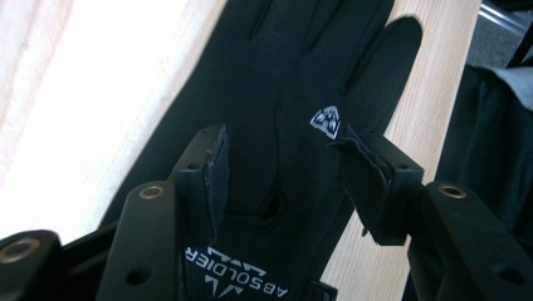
Q1. For a two-finger grasp, how wide is the small white emblem? (in millimetres) Reply in plain English.
A1. Best guess: 14 millimetres.

Q2. If I drew a straight line from the small white emblem @ x=326, y=118 to the black glove @ x=302, y=80, how long would it be? (in millimetres) Reply in plain English.
A2. The distance is about 24 millimetres.

